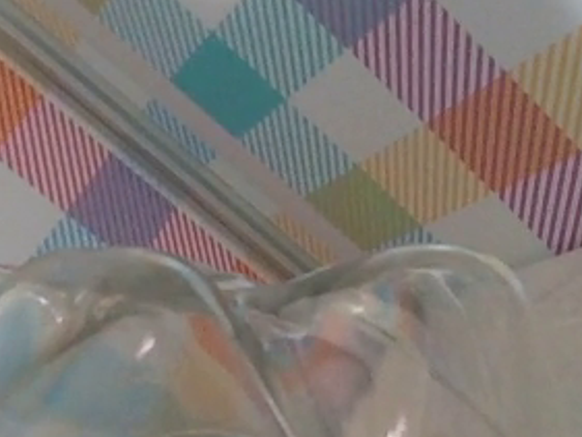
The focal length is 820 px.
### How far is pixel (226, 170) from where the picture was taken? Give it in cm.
84.5 centimetres

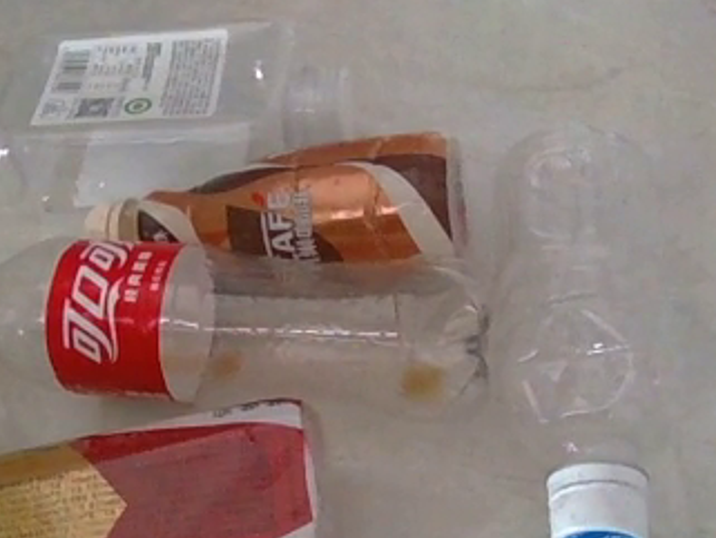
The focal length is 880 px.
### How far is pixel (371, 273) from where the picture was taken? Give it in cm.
32.0 centimetres

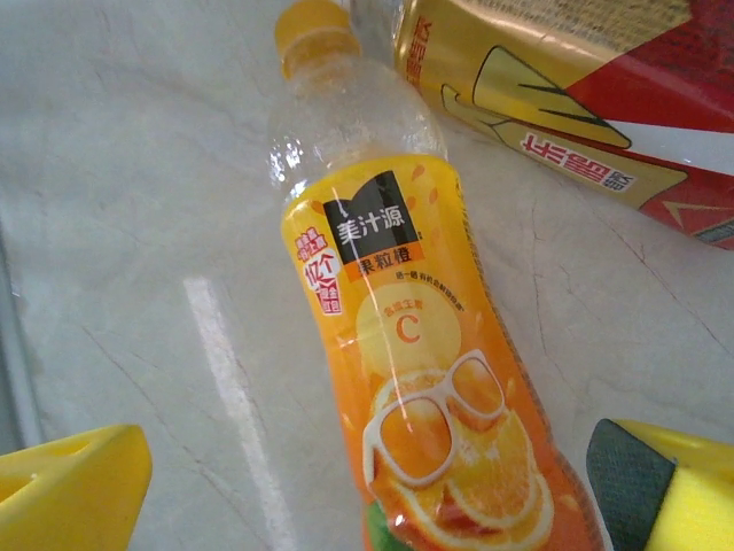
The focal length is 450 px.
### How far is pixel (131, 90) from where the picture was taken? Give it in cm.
22.3 centimetres

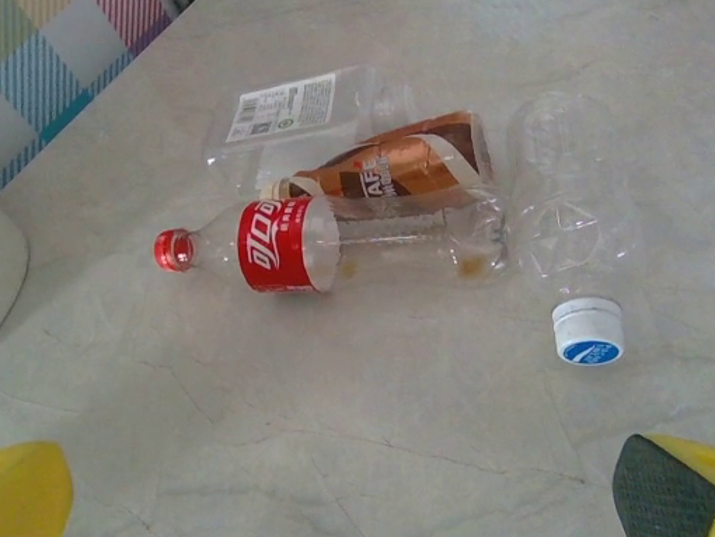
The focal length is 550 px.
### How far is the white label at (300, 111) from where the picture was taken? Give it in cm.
41.9 centimetres

